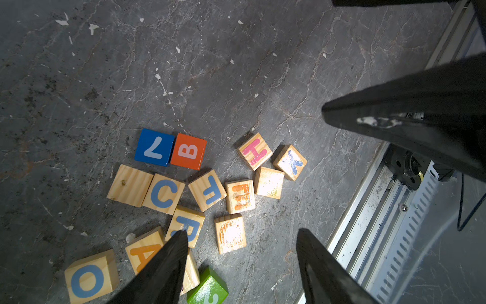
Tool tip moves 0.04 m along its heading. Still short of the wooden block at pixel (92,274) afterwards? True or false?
false
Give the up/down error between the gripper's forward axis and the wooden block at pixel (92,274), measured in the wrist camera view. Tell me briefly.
Go 0.068 m down.
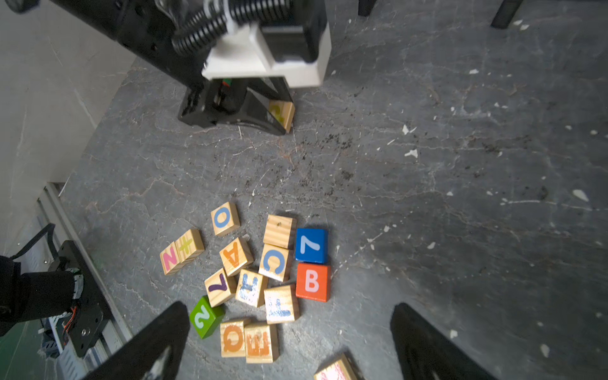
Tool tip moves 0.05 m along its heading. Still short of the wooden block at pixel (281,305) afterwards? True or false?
true
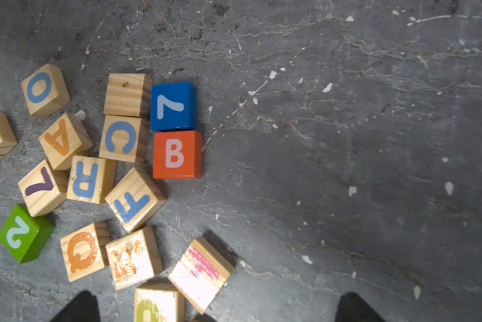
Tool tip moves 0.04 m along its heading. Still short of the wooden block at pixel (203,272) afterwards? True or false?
true
